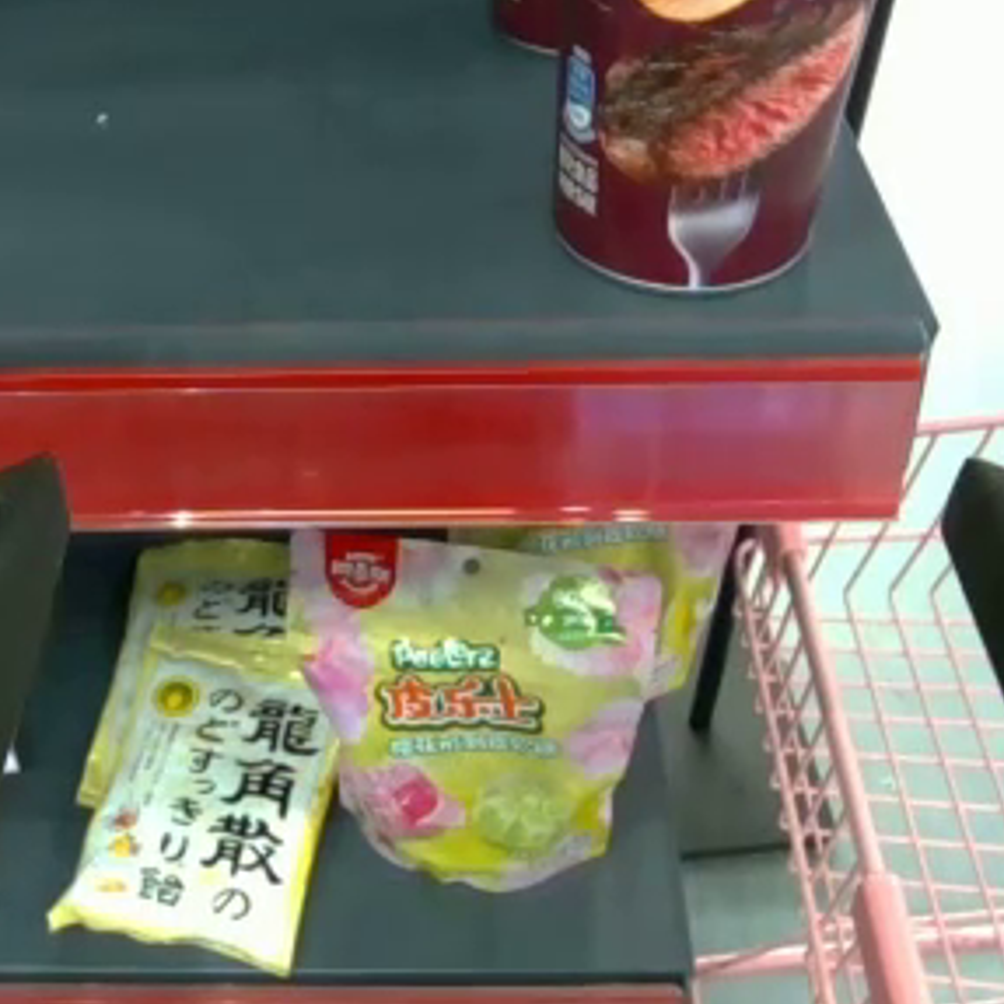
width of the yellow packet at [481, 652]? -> 0.150 m
